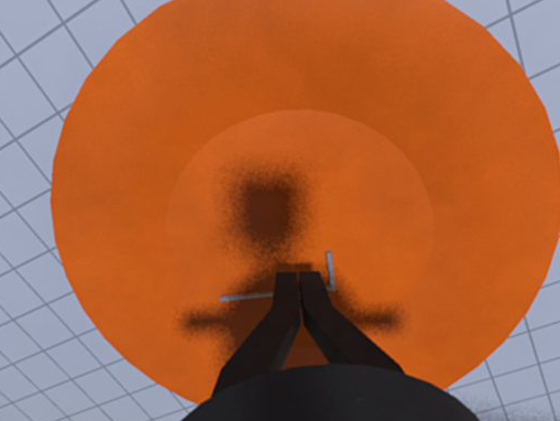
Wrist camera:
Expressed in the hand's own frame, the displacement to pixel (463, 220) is 8.6cm to the right, 2.2cm up and 1.9cm forward.
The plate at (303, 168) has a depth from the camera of 16.8cm.
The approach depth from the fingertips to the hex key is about 2.8cm.
